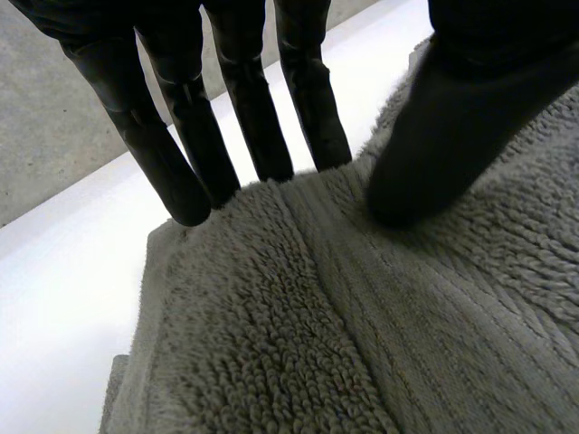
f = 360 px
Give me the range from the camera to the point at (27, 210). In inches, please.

18.9in.

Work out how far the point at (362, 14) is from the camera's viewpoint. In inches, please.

29.1in.

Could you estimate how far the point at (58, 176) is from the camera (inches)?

19.5in.

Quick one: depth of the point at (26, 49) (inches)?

17.6in.

